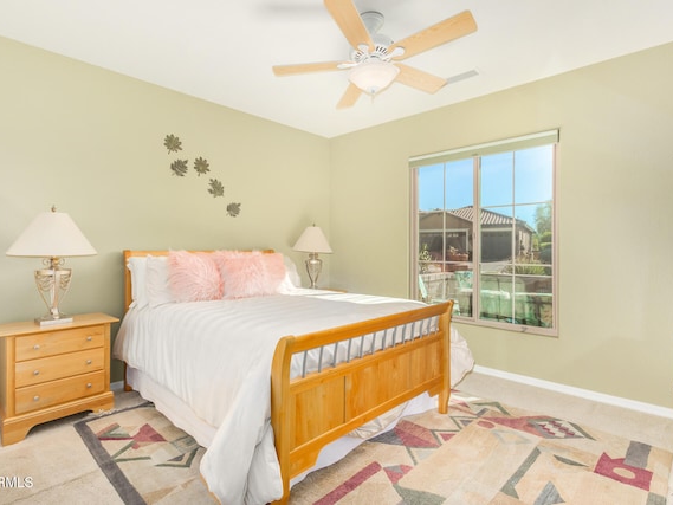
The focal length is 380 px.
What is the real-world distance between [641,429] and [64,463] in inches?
137

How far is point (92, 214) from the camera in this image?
2957mm

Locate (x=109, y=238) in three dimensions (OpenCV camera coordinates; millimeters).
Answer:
(-1856, -116, 3048)

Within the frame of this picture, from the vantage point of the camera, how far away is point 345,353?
198 cm

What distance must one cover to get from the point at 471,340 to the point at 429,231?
1179 millimetres

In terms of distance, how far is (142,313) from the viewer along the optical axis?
8.95 ft

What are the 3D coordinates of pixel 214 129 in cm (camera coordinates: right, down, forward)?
(-121, -122, 372)

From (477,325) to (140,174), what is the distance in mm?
3368

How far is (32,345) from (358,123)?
11.9 feet

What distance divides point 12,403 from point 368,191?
12.0 ft

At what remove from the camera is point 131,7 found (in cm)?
225

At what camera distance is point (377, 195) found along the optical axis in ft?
14.5

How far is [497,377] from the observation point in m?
3.49

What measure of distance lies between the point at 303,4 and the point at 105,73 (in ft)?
6.09

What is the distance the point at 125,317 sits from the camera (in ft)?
9.63

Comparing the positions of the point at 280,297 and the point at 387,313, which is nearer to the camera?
the point at 387,313

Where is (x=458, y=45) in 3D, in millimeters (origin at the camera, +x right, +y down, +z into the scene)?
(851, -1448, 2669)

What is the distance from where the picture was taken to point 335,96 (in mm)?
3581

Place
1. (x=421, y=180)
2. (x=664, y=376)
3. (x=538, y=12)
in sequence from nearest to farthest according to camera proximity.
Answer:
(x=538, y=12)
(x=664, y=376)
(x=421, y=180)

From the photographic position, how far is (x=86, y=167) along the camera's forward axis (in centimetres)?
292

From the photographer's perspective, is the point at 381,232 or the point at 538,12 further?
the point at 381,232

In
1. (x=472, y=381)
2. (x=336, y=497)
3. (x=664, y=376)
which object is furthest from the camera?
(x=472, y=381)

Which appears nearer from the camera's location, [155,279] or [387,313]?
[387,313]
